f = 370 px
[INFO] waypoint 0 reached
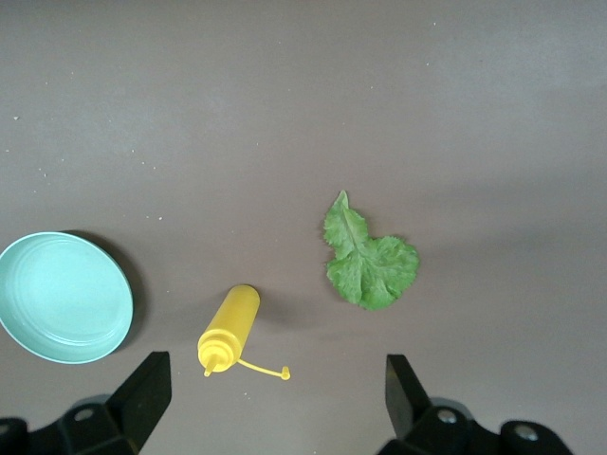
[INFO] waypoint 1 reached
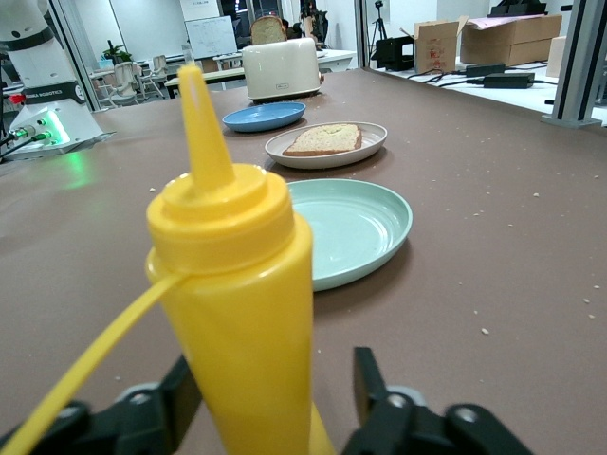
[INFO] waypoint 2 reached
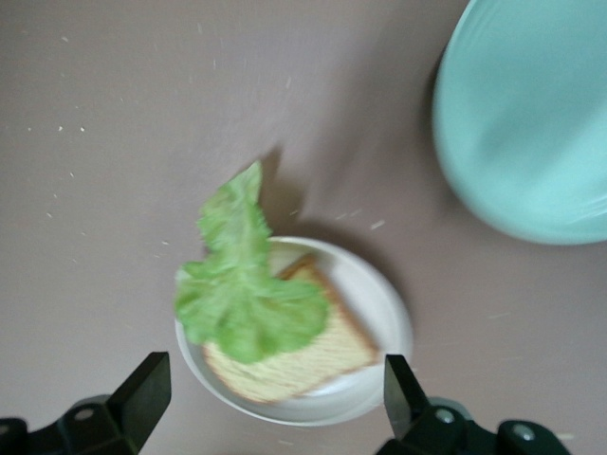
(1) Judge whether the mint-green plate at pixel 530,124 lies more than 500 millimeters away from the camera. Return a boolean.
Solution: False
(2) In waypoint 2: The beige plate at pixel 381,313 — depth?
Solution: ~306 millimeters
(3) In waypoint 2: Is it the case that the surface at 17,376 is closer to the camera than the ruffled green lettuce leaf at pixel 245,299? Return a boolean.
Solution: False
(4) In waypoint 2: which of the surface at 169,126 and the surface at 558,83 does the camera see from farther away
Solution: The surface at 169,126
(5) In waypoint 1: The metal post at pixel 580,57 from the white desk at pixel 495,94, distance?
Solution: ~348 millimeters
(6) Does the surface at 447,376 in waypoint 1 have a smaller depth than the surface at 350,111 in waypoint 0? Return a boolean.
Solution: True
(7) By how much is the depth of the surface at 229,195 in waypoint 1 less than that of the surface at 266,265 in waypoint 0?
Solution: 428 millimeters
